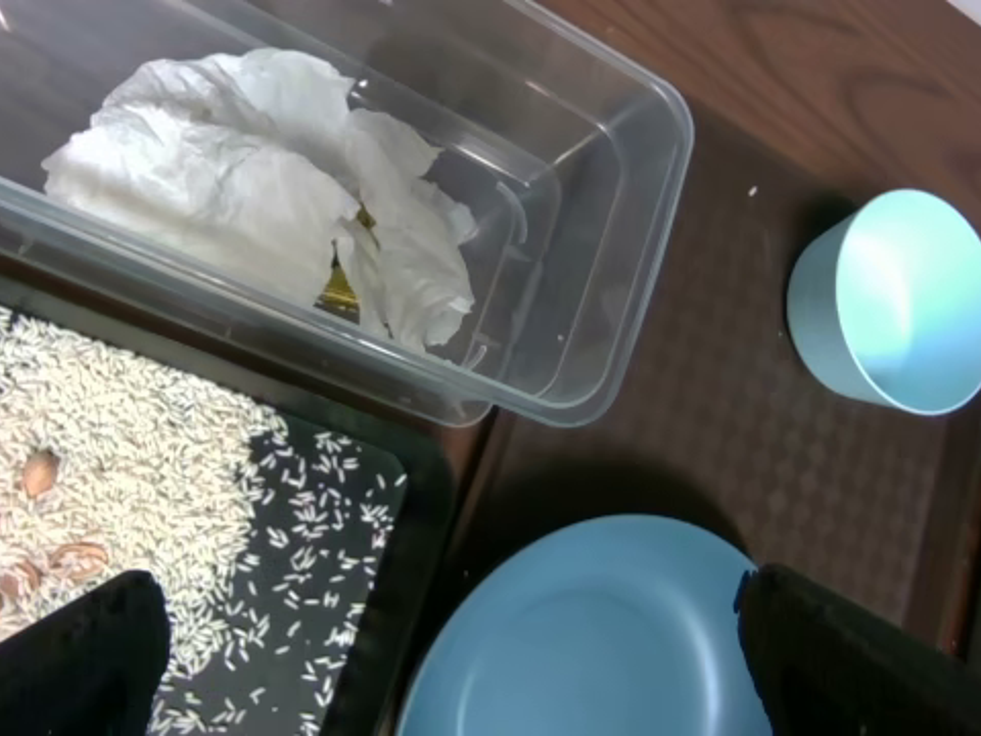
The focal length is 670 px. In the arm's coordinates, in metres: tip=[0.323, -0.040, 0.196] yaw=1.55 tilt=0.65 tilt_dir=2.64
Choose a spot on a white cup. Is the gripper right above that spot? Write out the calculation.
White cup: at (896, 299)
Spot straight below the gripper: (289, 494)
Offset right in the image: about 0.346 m
Offset up in the image: about 0.109 m
Image right, in the arm's axes = (cos(yaw), sin(yaw)) = (cos(1.55), sin(1.55)) = (0.021, 1.000)
Image up, in the arm's axes = (-sin(yaw), cos(yaw)) = (-1.000, 0.021)
Move = offset right * image right + offset up * image up = 0.346 * (0.021, 1.000) + 0.109 * (-1.000, 0.021) = (-0.102, 0.348) m
Goal = tip + move = (0.323, -0.040) + (-0.102, 0.348) = (0.221, 0.308) m
Length of the move = sqrt((-0.102)^2 + 0.348^2) = 0.363 m
Lined up (within 0.02 m)? 0.363 >= 0.02, so no
